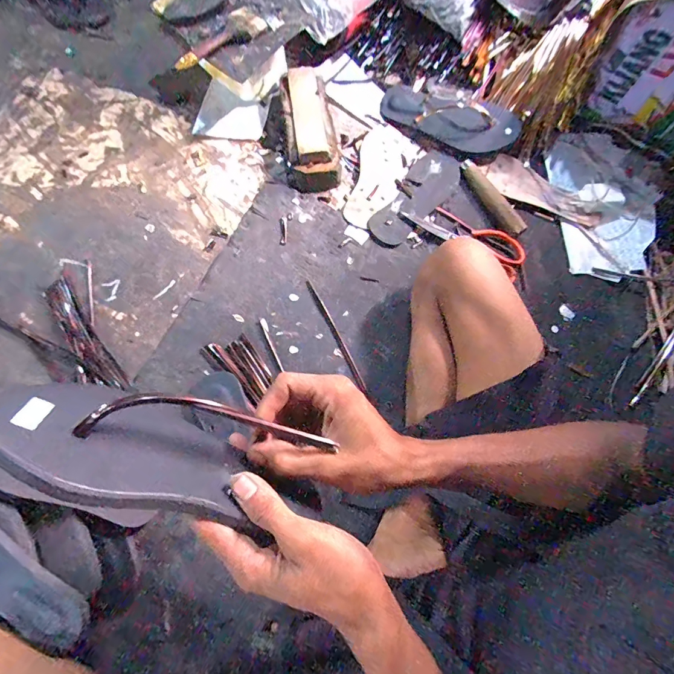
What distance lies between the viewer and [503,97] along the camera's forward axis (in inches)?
27.89

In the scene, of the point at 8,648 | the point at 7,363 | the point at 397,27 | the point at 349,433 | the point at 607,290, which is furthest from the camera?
the point at 397,27

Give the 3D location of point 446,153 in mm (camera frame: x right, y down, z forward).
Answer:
(201, -338, 696)

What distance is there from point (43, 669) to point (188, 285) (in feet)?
1.599

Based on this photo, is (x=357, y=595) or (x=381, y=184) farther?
(x=381, y=184)

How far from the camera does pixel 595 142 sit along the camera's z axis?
707mm

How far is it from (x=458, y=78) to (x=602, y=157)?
0.309 m

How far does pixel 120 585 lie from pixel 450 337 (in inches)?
19.68

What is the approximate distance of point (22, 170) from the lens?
66.1 cm

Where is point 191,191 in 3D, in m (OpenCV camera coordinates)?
(-0.253, -0.252, 0.657)

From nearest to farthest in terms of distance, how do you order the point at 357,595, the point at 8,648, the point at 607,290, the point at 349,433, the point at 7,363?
the point at 357,595 < the point at 349,433 < the point at 8,648 < the point at 7,363 < the point at 607,290

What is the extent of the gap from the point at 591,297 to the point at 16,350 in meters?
0.910

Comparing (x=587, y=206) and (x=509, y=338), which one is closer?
(x=509, y=338)

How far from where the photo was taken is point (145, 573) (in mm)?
458

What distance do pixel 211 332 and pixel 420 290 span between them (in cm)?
31.4

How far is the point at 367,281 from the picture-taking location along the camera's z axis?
0.618 metres

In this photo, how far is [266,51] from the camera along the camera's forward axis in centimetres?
62.2

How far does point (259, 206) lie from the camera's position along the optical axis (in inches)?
25.22

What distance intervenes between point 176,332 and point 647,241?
787 millimetres

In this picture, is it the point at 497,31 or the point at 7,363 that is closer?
the point at 7,363

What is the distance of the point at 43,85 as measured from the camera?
0.713 m

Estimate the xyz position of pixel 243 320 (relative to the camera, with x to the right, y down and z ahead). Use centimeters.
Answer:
(-14.5, -2.5, 58.3)

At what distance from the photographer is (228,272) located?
23.79 inches
